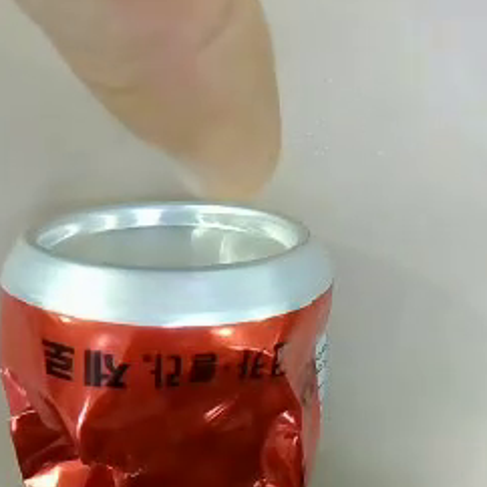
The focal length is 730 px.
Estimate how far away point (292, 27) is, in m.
0.136
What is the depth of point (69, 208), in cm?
14.7
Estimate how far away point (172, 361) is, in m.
0.103
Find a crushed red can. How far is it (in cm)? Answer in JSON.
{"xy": [164, 327], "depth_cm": 10.1}
